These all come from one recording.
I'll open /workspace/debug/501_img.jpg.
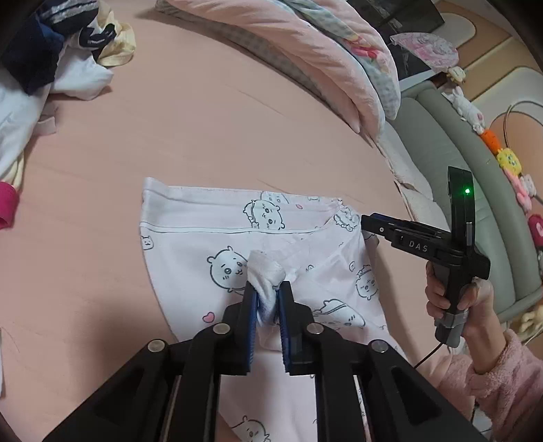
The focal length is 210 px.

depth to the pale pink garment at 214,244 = 6 inches
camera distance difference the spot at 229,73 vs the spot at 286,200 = 5 inches
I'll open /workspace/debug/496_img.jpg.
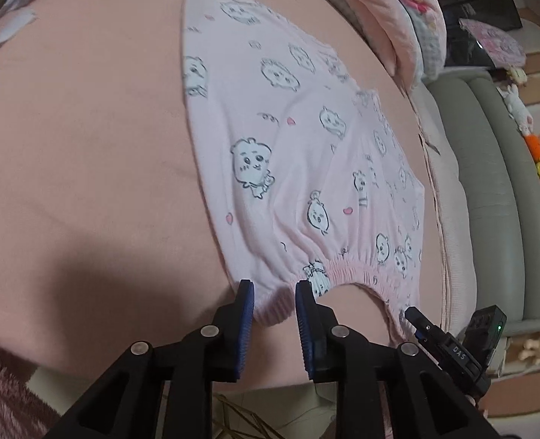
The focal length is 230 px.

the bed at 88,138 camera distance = 4 inches
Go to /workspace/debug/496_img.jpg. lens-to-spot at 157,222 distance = 5 inches
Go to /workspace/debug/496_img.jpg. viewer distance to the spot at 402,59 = 21 inches
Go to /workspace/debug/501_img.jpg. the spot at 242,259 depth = 6 inches
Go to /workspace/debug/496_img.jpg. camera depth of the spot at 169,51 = 5 inches
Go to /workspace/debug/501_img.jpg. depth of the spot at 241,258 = 6 inches
